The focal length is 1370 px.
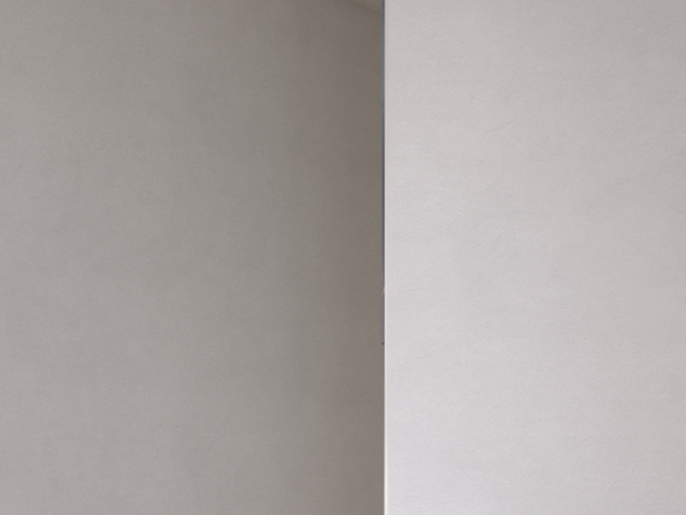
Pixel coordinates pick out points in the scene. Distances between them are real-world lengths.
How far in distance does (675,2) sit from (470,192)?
2.41ft

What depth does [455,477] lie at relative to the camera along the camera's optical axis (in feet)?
11.1

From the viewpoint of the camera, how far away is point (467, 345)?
3467 mm

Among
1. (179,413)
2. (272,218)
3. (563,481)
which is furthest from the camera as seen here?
(272,218)

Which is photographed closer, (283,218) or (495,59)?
(495,59)

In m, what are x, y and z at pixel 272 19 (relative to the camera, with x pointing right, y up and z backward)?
(-0.26, 0.88, -5.17)

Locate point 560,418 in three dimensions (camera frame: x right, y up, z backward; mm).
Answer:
(540, -402, -3437)

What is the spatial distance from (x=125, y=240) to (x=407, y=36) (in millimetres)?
1338

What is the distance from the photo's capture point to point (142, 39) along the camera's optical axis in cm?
468

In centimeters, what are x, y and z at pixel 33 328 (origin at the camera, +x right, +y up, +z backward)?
(-95, -22, -417)

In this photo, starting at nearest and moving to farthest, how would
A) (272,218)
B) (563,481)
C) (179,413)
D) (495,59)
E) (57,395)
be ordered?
(563,481), (495,59), (57,395), (179,413), (272,218)

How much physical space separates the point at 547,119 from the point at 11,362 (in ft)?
5.71

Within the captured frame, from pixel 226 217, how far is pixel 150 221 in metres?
0.35

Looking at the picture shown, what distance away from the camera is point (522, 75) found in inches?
142

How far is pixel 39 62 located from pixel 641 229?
77.4 inches

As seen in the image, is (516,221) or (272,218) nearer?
(516,221)

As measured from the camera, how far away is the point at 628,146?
11.8 ft

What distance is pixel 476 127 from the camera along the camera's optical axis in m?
3.58

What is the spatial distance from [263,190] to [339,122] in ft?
1.73

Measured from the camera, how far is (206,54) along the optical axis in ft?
16.0

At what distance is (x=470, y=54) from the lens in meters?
3.62

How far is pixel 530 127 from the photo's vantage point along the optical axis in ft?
11.8

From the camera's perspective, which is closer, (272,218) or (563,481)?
(563,481)
